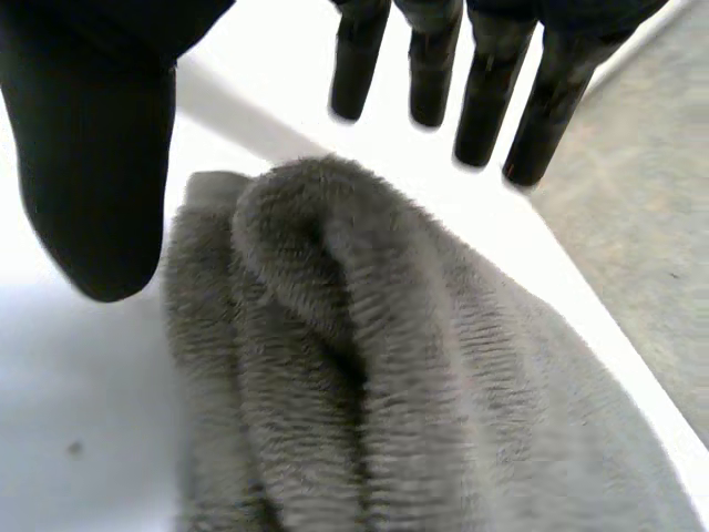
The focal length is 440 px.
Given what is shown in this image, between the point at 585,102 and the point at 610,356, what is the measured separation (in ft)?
1.621

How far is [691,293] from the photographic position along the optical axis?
58.7 centimetres

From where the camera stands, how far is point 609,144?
0.738m

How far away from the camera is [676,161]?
2.135 feet

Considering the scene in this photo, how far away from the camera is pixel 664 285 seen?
61.5 cm

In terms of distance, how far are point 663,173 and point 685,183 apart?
3.6 centimetres

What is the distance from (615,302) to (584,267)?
75mm

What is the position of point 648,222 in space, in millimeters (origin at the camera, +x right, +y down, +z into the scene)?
(451, -61, 655)

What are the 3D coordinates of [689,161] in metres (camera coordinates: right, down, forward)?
(0.499, -0.149, 0.636)

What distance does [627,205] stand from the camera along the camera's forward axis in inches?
27.00

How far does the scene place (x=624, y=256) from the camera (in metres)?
0.668

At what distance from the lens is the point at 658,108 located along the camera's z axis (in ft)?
2.270

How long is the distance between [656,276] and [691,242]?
6.4cm

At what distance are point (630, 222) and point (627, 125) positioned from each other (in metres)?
0.175

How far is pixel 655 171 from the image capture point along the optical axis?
2.194 feet

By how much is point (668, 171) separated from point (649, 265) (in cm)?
14.9

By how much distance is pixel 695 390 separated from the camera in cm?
55.6

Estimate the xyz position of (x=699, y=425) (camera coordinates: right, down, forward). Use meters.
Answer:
(0.437, 0.204, 0.542)
